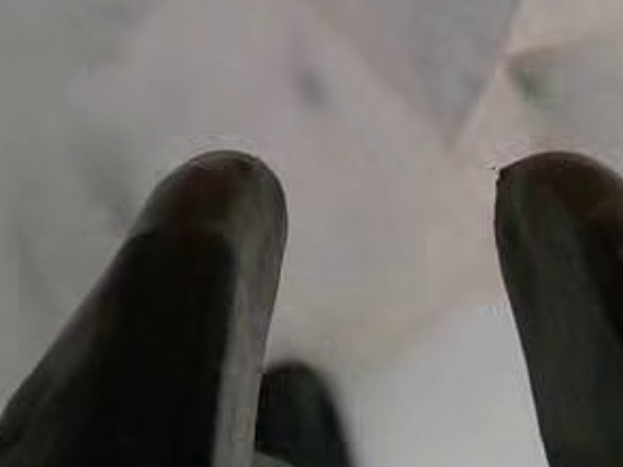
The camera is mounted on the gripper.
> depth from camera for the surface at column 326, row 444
~0.633 m.
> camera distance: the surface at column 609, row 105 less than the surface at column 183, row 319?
Nope.
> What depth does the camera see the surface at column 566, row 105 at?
~0.625 m.
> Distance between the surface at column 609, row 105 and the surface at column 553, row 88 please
~0.043 m.
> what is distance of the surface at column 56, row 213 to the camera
~0.662 m.
